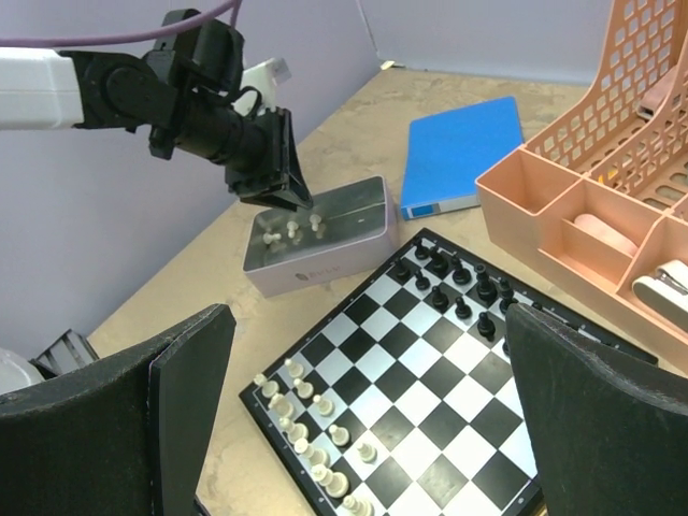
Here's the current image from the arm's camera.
Q: I want to know how far the spot at pixel (161, 79) is from the camera. Reply in plain English.
A: From the viewpoint of this photo, the spot at pixel (161, 79) is 40.1 centimeters away.
Q: please estimate depth for the spot at pixel (419, 289)
Reply in plain English.
A: In this image, the depth of the spot at pixel (419, 289) is roughly 49.3 centimeters.
Q: Can you tell how far the spot at pixel (277, 296) is from the camera? Reply in plain English.
A: The spot at pixel (277, 296) appears at a camera distance of 59.8 centimeters.
Q: What distance is the spot at pixel (181, 430) from the camera at? Reply in plain English.
A: The camera sees the spot at pixel (181, 430) at a depth of 11.1 centimeters.
Q: Can you estimate how far the spot at pixel (277, 296) is from the spot at pixel (419, 289)? Reply in plain English.
A: The spot at pixel (419, 289) and the spot at pixel (277, 296) sit about 19.5 centimeters from each other.
Q: Can you estimate how far the spot at pixel (30, 105) is from the spot at pixel (47, 139)? Reply in plain English.
A: The spot at pixel (47, 139) and the spot at pixel (30, 105) are 32.8 centimeters apart.
Q: What's farther from the viewpoint: the spot at pixel (47, 139) or the spot at pixel (30, 105)? Reply in plain English.
A: In terms of distance to the camera, between the spot at pixel (47, 139) and the spot at pixel (30, 105) the larger belongs to the spot at pixel (47, 139).
Q: Give me the depth of the spot at pixel (66, 141). Reply in plain English.
A: In this image, the depth of the spot at pixel (66, 141) is roughly 64.0 centimeters.
